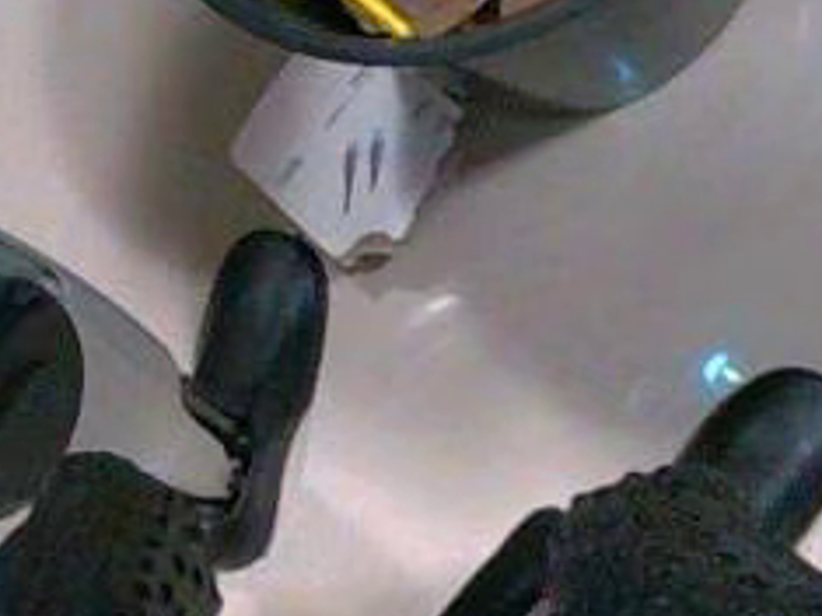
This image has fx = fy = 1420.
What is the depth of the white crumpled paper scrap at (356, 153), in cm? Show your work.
Real span ~ 9.7 cm
Endpoints: (259, 95), (427, 196)
Span in the image = sqrt((427 - 259)**2 + (196 - 95)**2) = 196 px
Distance from the camera = focal length * real span / span in the image = 1420 * 9.7 / 196 = 70.3 cm
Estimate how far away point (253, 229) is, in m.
0.73
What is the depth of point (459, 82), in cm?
67.8
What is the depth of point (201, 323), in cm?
74.5
